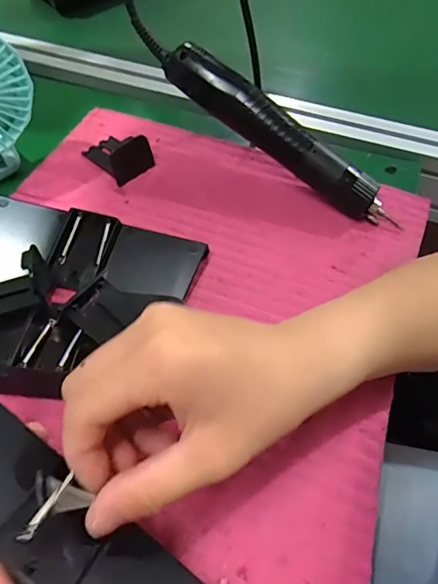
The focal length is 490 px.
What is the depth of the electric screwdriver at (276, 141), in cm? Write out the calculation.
Edges: (167, 54), (389, 218)
True size parallel to the image plane ~ 22.2 cm
Size in the image = sqrt((389 - 167)**2 + (218 - 54)**2) = 276 px
Depth = focal length * true size / size in the image = 490 * 22.2 / 276 = 39.4 cm
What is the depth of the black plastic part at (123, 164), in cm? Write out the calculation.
Edges: (98, 167), (146, 137)
True size parallel to the image plane ~ 4.8 cm
Size in the image = sqrt((146 - 98)**2 + (167 - 137)**2) = 57 px
Depth = focal length * true size / size in the image = 490 * 4.8 / 57 = 41.3 cm
